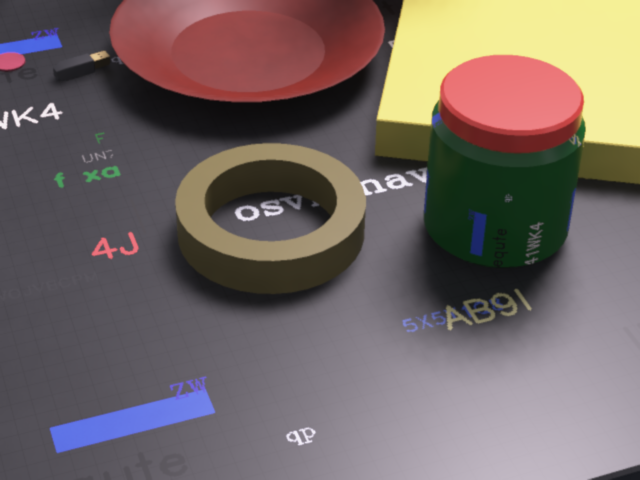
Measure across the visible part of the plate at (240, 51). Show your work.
Physical span ~ 17.3 cm
Edge pixels: (115, 51), (377, 51)
Span in pixels = 377 - 115 = 262 px
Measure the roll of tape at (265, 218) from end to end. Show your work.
Physical span ~ 10.5 cm
Edge pixels: (176, 218), (364, 218)
Span in pixels = 364 - 176 = 188 px
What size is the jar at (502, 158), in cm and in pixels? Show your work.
Physical span ~ 11.9 cm
Edge pixels: (485, 265), (519, 56)
Span in pixels = sqrt((519 - 485)**2 + (265 - 56)**2) = 212 px
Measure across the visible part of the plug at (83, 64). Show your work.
Physical span ~ 3.9 cm
Edge pixels: (54, 73), (109, 57)
Span in pixels = sqrt((109 - 54)**2 + (73 - 57)**2) = 57 px
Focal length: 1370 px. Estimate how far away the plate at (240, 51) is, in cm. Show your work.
Depth = focal length * physical span / span in pixels = 1370 * 17.3 / 262 = 90.5 cm
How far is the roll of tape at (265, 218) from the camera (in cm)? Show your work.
Depth = focal length * physical span / span in pixels = 1370 * 10.5 / 188 = 76.5 cm
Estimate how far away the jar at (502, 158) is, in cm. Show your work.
Depth = focal length * physical span / span in pixels = 1370 * 11.9 / 212 = 76.9 cm
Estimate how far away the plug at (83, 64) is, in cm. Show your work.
Depth = focal length * physical span / span in pixels = 1370 * 3.9 / 57 = 93.7 cm
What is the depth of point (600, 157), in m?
0.83
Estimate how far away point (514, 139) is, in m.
0.71
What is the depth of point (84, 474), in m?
0.65
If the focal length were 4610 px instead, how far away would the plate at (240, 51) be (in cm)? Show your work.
Depth = focal length * physical span / span in pixels = 4610 * 17.3 / 262 = 304.4 cm
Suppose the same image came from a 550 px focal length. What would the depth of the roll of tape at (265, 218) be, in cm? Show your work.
Depth = focal length * physical span / span in pixels = 550 * 10.5 / 188 = 30.7 cm
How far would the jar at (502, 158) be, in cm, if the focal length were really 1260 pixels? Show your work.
Depth = focal length * physical span / span in pixels = 1260 * 11.9 / 212 = 70.7 cm
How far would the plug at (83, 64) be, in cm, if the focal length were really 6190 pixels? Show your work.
Depth = focal length * physical span / span in pixels = 6190 * 3.9 / 57 = 423.5 cm
